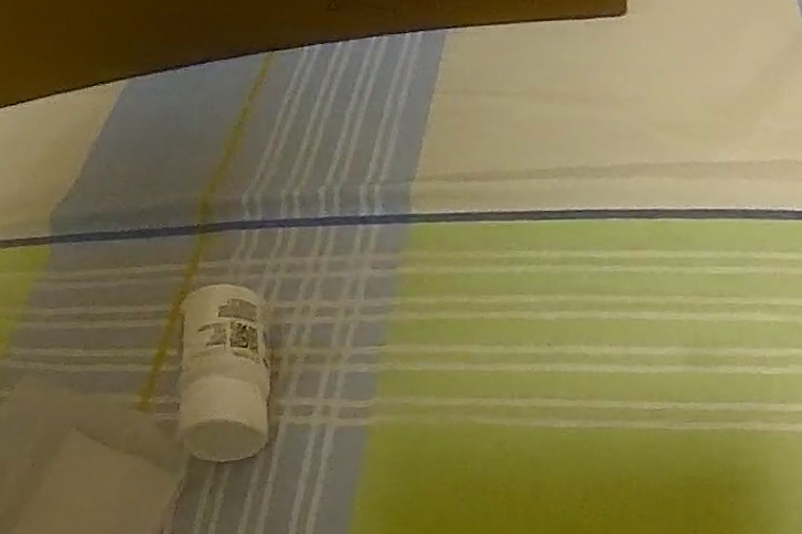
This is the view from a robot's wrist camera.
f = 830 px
If each half of the frame held a separate inventory, which half's inventory, right or left, would be missing the small white pill bottle at pixel x=221, y=317?

Right

Does a leftward nudge carry the small white pill bottle at pixel x=221, y=317 toward the centre or away from the centre of the image?

Away from the centre

